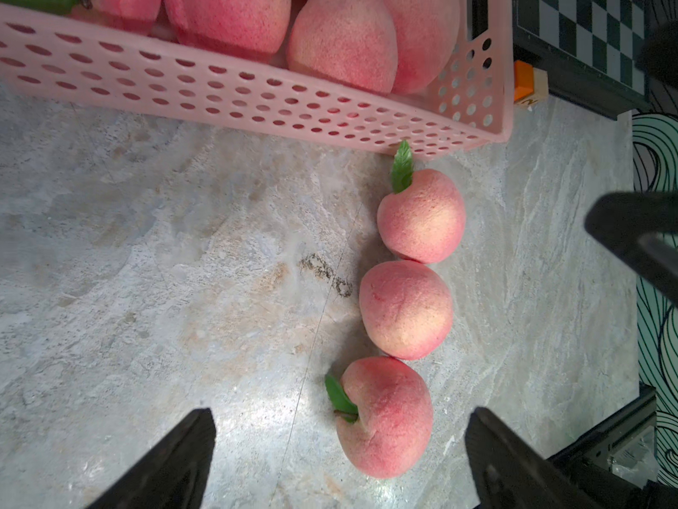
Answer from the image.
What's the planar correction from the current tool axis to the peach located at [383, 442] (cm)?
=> Right: 3.2 cm, down: 10.7 cm
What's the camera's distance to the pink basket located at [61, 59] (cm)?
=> Roughly 12.8 cm
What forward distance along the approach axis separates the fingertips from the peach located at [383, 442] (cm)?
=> Roughly 6.0 cm
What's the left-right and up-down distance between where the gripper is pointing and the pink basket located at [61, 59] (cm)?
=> Left: 12.4 cm, up: 10.5 cm
